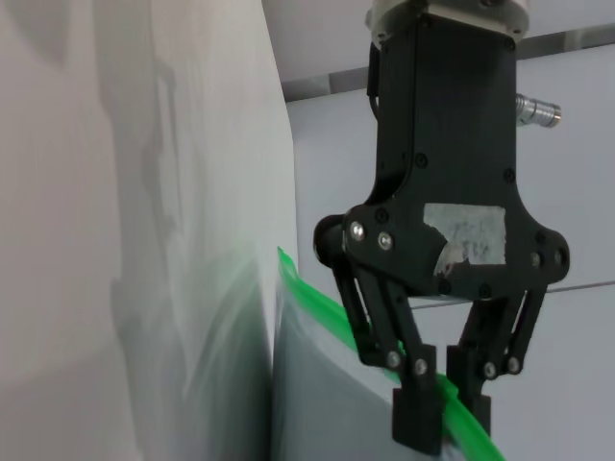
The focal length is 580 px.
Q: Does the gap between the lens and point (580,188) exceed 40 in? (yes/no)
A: no
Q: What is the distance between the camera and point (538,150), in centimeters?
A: about 78.0 cm
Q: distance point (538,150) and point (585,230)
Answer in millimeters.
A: about 126 mm
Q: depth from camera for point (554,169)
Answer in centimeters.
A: about 76.2 cm
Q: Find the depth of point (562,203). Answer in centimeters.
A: about 74.0 cm
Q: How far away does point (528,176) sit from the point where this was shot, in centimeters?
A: about 76.6 cm
